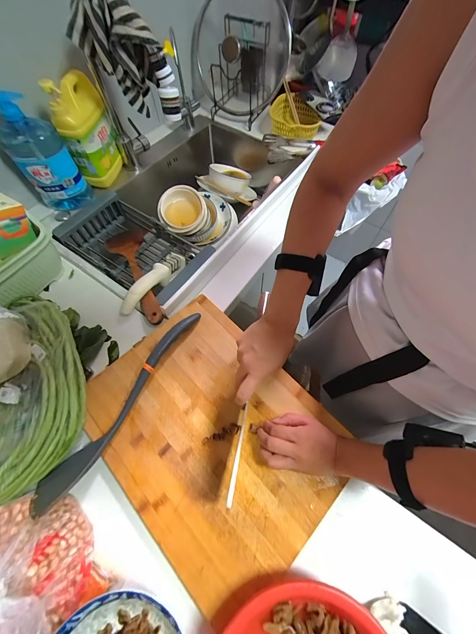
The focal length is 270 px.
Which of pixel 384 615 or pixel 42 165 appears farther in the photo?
pixel 42 165

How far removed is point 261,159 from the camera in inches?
36.54

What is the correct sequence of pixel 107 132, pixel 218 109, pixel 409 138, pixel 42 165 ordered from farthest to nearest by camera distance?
pixel 218 109 → pixel 107 132 → pixel 42 165 → pixel 409 138

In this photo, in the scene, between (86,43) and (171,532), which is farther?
(86,43)

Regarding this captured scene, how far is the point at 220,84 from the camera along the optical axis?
2.744ft

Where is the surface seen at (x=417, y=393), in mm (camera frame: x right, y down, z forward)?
(231, 98, 342)

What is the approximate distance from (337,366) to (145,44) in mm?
695

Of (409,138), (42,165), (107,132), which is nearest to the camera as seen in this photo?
(409,138)

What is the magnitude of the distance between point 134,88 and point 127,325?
1.627ft

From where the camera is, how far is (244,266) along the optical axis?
629 mm

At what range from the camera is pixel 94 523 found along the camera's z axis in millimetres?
425

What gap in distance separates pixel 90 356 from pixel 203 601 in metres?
0.407

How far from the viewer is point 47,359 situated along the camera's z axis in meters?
0.469

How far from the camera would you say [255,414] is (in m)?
0.470

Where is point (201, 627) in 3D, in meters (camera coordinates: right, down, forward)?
(-0.046, 0.400, 0.377)

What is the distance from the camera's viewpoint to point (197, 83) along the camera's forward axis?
892mm

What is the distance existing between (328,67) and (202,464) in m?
1.030

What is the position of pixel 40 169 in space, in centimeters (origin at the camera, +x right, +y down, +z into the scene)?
(-43.2, -32.6, 59.6)

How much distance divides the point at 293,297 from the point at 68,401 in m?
0.392

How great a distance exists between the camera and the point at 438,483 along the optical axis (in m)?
0.285

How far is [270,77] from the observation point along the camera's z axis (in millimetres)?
822

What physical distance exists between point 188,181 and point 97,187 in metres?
0.303

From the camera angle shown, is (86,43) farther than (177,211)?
No
